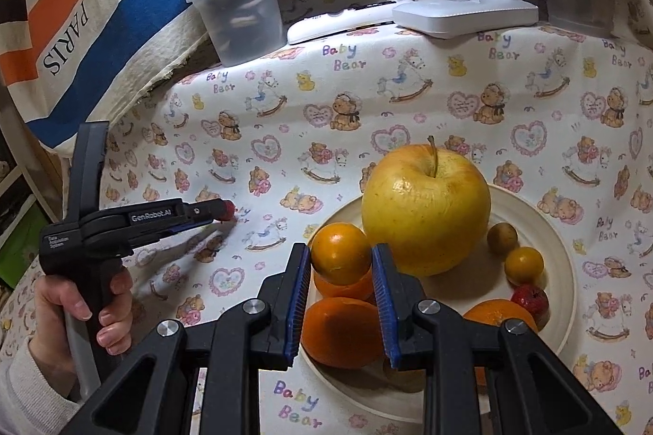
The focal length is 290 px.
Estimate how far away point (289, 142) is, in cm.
29.4
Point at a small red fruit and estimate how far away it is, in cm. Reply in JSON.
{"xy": [528, 295], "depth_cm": 13.8}
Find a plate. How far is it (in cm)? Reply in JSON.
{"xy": [476, 281], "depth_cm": 17.9}
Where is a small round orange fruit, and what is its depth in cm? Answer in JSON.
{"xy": [342, 253], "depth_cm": 11.2}
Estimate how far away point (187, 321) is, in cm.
19.9
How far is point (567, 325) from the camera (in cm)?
11.2
